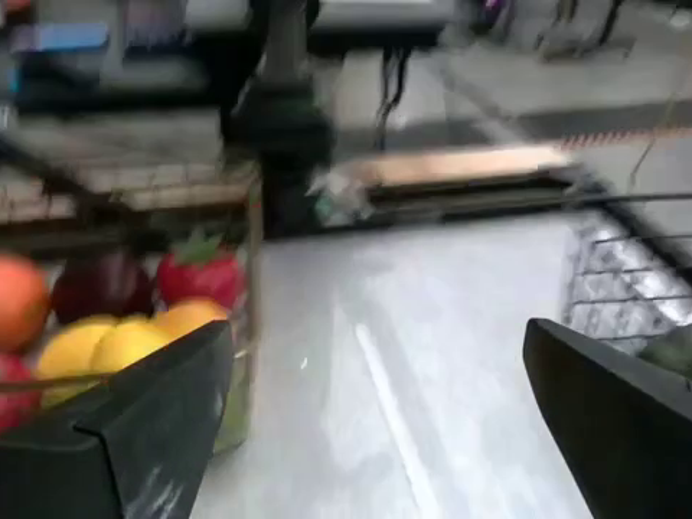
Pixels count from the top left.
Q1. The spot at column 284, row 162 is how far from the camera in m?
A1. About 0.452 meters

Q2. is the spot at column 620, row 290 closer than 0.3 meters to the camera
A2. No

Q3. I want the depth gap: how far behind the spot at column 512, row 436 is the spot at column 593, row 312 in m?
A3. About 0.097 meters

Q4. Is it more than 0.31 meters from the camera to the spot at column 457, row 247?
A4. Yes

Q5. Camera distance of the spot at column 19, row 244 in m?
A5. About 0.435 meters

Q6. What's the z-distance of the spot at column 307, row 153 from the camera in m?
A6. About 0.446 meters

